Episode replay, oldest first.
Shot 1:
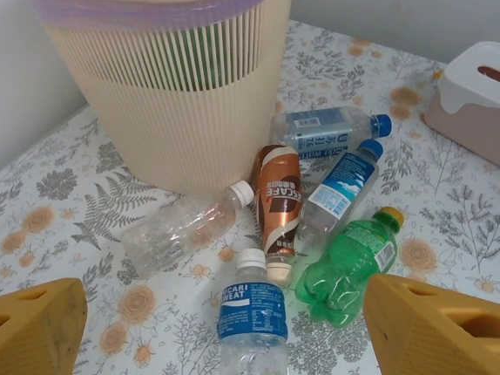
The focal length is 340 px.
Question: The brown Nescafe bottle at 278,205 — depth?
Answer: 39.1 cm

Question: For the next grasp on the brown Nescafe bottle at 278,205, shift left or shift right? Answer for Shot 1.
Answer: right

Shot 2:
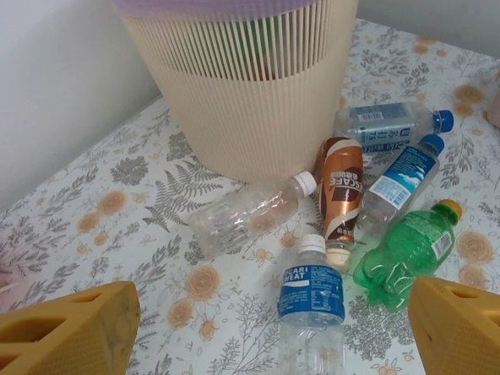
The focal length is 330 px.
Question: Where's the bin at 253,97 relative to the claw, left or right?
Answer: left

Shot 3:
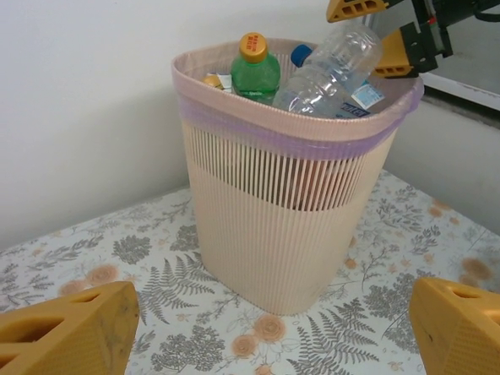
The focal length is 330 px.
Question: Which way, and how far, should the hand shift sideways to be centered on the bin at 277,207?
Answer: right 0.7 cm

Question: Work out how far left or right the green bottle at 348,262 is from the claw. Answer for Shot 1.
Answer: right 12.3 cm

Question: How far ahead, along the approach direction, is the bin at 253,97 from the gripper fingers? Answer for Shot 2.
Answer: 25.1 cm

